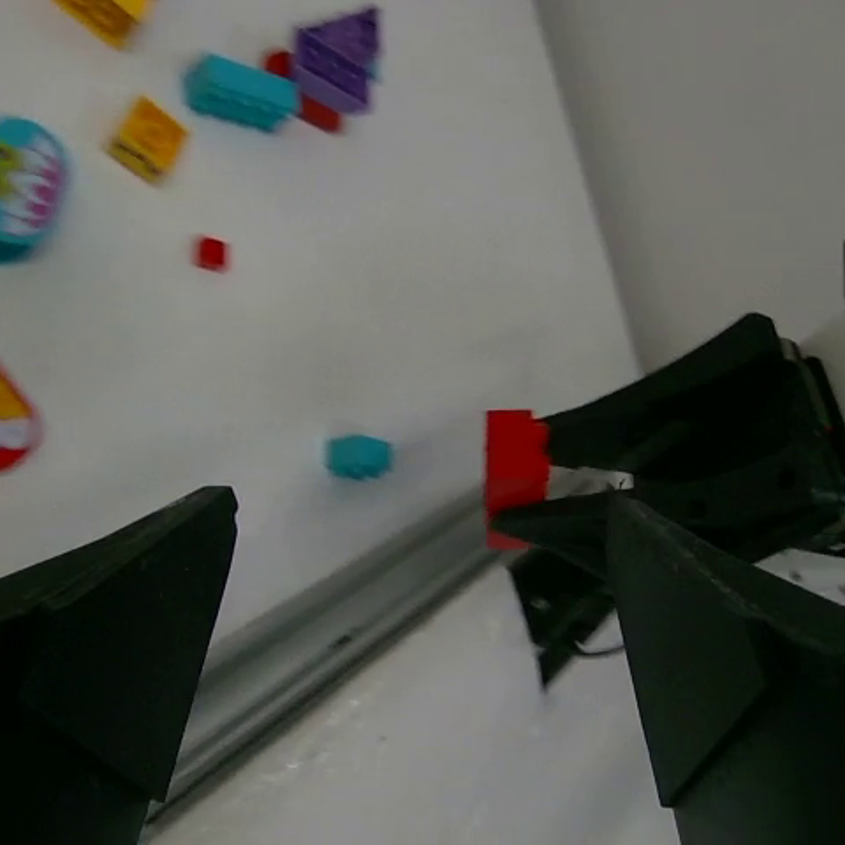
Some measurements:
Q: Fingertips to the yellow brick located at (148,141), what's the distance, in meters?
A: 0.321 m
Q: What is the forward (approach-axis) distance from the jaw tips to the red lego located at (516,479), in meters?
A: 0.077 m
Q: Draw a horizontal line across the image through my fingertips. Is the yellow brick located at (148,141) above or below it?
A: Above
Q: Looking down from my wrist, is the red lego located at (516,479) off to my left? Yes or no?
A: No
